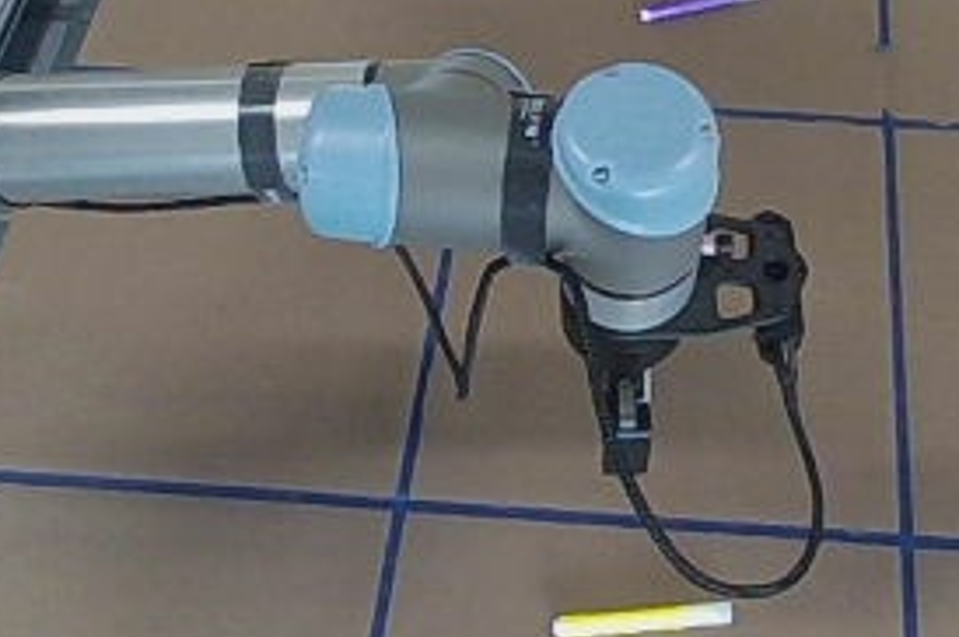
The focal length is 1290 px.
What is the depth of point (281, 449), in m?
1.051
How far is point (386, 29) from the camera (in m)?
1.304
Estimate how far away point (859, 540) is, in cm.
100.7
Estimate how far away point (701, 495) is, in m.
1.029
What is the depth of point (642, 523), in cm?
101.6
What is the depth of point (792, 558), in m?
1.001
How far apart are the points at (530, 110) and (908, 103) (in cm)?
72.3
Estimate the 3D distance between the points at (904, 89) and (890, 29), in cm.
7.5
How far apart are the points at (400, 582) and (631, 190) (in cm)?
55.6
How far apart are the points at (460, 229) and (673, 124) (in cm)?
11.2
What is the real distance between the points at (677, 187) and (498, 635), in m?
0.545
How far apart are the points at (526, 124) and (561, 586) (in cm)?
52.3
